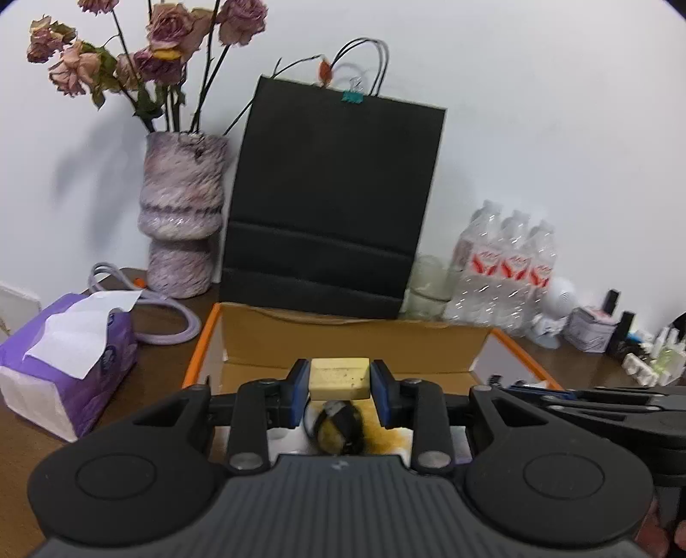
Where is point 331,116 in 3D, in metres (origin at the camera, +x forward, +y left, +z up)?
(0.369, 0.013, 0.221)

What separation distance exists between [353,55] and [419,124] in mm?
190

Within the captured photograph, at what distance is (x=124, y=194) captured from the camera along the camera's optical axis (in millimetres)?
480

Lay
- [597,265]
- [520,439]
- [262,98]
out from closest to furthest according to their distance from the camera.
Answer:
[520,439] → [262,98] → [597,265]

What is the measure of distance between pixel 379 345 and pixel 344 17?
0.507 meters

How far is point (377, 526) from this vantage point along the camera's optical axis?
0.138 feet

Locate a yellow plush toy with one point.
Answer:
(386, 435)

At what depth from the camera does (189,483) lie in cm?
4.8

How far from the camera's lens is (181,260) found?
42.1 centimetres

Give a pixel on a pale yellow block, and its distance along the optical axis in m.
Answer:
(340, 378), 0.133 m

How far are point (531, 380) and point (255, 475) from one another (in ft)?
1.089

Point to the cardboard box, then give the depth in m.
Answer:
(343, 339), 0.335 m

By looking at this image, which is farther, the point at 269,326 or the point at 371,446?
the point at 269,326

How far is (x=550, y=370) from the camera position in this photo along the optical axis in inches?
17.49

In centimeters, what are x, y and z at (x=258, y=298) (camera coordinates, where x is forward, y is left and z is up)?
(43.2, 11.4, -1.3)

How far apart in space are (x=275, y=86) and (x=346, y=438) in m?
0.399

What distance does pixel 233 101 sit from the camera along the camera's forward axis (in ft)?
1.418

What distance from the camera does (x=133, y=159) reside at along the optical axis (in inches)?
18.02

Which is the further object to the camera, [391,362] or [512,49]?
[512,49]

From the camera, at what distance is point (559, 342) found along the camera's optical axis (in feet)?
1.853
